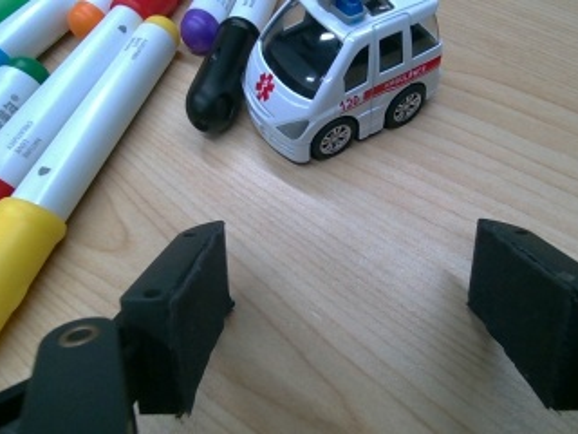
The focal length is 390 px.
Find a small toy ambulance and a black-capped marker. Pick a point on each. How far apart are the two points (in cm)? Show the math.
Small toy ambulance: at (344, 69), depth ≈ 10.6 cm
Black-capped marker: at (219, 76), depth ≈ 12.8 cm
Gap across the image ≈ 4.0 cm
Depth gap = 12.8 − 10.6 = 2.2 cm
Distance = √(gap across the image² + depth gap²) = √(4.0² + 2.2²) = 4.6 cm
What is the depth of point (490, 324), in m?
0.086
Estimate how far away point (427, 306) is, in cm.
10.6
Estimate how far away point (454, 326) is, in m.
0.103
